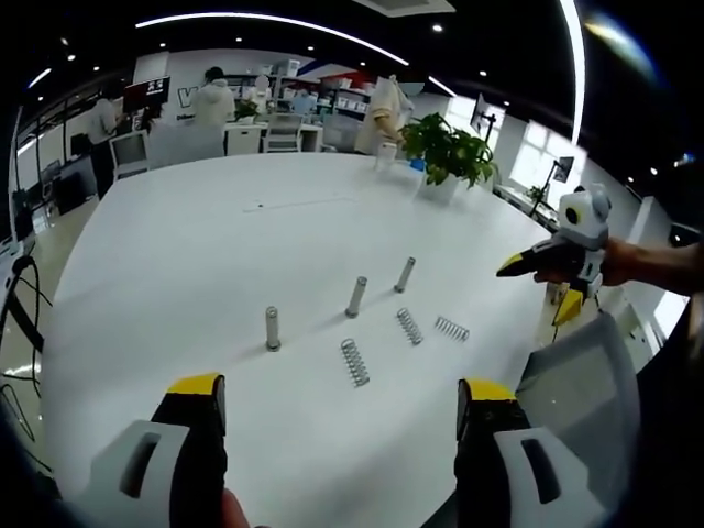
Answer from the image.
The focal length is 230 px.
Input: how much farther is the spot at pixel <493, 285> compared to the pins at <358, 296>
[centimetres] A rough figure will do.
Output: Close to 16 cm.
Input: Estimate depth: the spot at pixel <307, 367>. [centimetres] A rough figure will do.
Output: Its depth is about 22 cm.
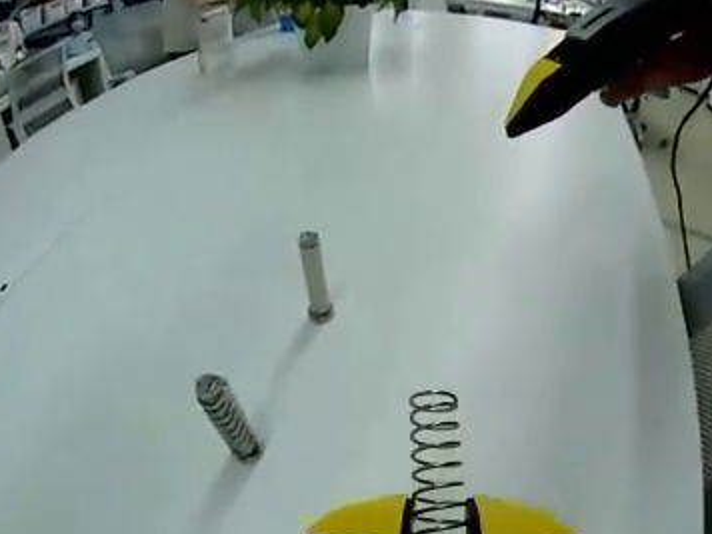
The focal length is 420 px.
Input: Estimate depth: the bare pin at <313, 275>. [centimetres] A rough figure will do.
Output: Its depth is about 24 cm.
